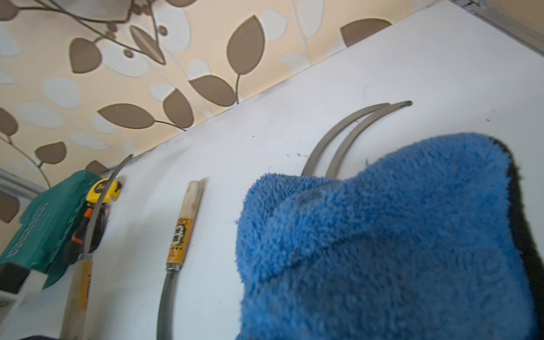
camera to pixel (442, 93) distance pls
0.298 m.
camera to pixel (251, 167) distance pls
0.410 m.
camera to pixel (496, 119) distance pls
0.242 m.
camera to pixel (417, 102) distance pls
0.310 m.
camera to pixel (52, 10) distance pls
0.434 m.
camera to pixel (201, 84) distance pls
0.540 m.
